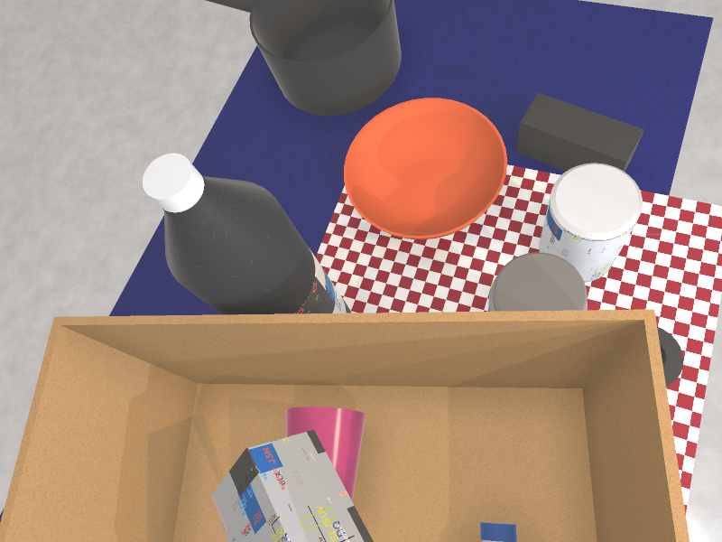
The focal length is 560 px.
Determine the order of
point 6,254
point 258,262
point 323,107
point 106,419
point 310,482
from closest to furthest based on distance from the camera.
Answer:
1. point 258,262
2. point 310,482
3. point 106,419
4. point 323,107
5. point 6,254

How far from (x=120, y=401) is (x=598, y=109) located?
0.575 metres

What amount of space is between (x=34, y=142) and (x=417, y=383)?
1.913 m

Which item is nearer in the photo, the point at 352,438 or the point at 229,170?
the point at 352,438

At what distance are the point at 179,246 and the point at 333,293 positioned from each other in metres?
0.185

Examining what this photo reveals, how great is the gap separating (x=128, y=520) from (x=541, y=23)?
0.701 m

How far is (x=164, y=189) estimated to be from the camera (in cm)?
31.5

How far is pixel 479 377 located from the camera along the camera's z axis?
0.498 m

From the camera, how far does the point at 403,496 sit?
518mm

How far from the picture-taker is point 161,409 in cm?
53.0

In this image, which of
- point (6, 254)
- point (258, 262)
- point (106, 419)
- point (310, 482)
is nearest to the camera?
point (258, 262)

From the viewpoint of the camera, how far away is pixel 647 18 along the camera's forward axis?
668mm

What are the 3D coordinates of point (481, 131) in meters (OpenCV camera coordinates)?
(0.131, -0.151, 0.611)

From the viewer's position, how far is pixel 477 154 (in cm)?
62.1

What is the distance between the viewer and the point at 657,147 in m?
0.604

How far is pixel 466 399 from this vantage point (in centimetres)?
54.0

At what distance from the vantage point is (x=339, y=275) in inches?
24.35

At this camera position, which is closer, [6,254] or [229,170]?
[229,170]

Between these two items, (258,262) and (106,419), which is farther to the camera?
(106,419)

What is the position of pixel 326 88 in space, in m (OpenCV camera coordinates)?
(-0.040, -0.212, 0.655)

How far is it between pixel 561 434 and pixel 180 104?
1.723 meters

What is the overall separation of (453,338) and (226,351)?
0.187 m

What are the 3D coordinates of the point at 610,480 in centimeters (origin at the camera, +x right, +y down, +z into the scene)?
(18.7, 15.6, 42.1)
